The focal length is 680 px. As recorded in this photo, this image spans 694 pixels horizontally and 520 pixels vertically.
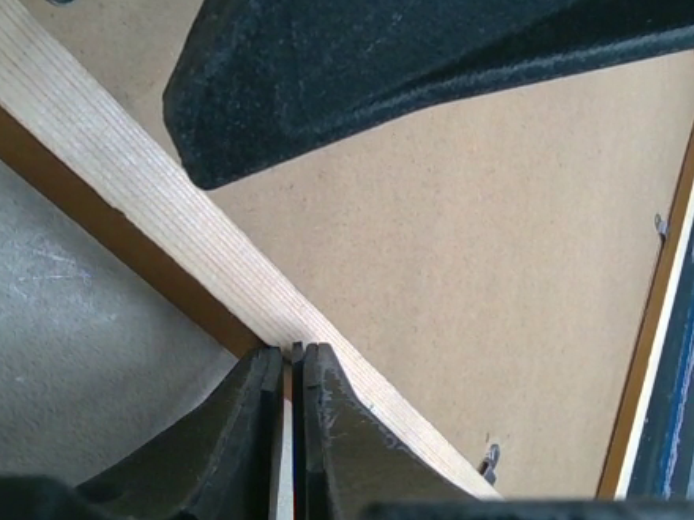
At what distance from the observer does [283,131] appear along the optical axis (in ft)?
0.231

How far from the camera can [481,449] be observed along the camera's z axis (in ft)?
0.784

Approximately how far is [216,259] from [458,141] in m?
0.115

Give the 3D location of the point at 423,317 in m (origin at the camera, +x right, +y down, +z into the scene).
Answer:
(0.023, 0.017, 0.209)

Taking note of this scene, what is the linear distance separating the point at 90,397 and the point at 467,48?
100 mm

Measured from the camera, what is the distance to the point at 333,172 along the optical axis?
17.6cm

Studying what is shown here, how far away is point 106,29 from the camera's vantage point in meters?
0.124

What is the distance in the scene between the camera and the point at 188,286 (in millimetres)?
132

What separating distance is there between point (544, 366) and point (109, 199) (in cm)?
20.5

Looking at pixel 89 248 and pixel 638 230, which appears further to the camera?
pixel 638 230

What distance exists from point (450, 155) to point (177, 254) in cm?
11.7

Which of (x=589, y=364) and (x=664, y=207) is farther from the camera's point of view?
(x=664, y=207)

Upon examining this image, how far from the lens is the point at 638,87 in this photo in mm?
342

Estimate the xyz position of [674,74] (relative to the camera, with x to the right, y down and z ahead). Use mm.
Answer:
(185, -105, 385)

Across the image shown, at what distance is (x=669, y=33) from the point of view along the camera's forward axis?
7.4 cm

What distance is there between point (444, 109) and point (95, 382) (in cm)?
13.4

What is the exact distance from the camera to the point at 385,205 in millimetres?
193

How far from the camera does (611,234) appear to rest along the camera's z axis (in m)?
0.321

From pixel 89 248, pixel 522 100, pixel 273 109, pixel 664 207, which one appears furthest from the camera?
pixel 664 207

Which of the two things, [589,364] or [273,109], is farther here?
[589,364]

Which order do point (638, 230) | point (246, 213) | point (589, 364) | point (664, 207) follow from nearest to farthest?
point (246, 213) < point (589, 364) < point (638, 230) < point (664, 207)

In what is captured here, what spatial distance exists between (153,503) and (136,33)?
0.311 feet

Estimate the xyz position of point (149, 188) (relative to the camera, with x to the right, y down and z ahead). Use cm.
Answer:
(-3.5, -1.3, 11.8)
